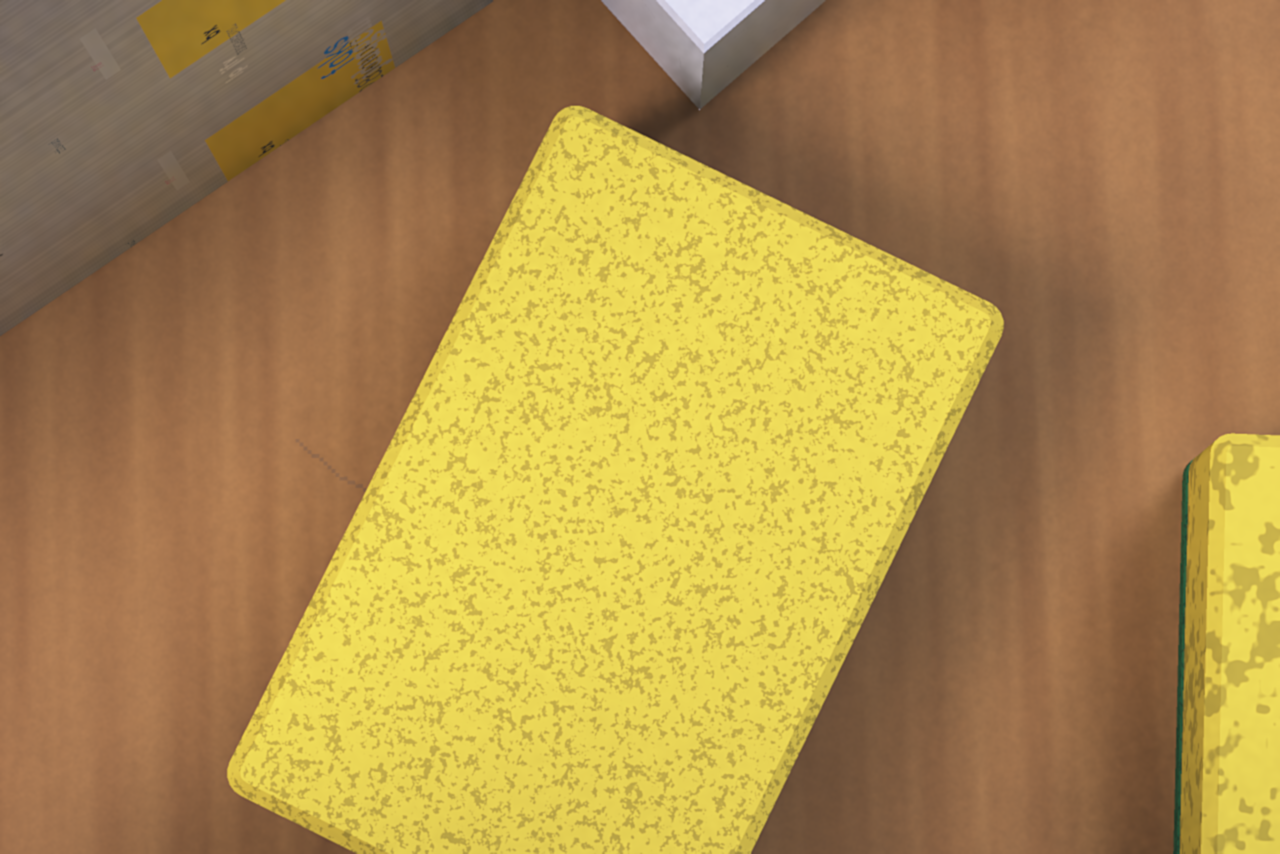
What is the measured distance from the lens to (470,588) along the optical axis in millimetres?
528

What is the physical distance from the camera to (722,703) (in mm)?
526

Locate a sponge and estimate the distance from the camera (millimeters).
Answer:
(618,522), 529 millimeters

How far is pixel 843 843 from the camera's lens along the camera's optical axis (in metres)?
0.563

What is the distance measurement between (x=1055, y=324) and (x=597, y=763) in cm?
10.5

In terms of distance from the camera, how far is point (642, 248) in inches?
21.03

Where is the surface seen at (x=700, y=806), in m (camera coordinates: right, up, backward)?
(0.008, -0.053, -0.524)

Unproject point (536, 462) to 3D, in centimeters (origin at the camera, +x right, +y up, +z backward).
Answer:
(-1.5, -0.5, -53.0)

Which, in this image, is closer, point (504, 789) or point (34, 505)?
point (504, 789)

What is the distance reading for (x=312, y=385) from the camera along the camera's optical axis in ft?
1.875

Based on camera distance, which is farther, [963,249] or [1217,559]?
[963,249]

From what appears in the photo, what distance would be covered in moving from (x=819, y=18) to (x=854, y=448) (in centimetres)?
8.2

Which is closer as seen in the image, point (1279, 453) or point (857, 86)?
point (1279, 453)

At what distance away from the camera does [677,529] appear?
20.82 inches

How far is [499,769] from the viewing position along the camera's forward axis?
52.5cm

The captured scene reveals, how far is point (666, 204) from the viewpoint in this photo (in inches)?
21.06

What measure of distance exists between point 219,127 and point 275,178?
34 millimetres

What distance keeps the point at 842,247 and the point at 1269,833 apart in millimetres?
102
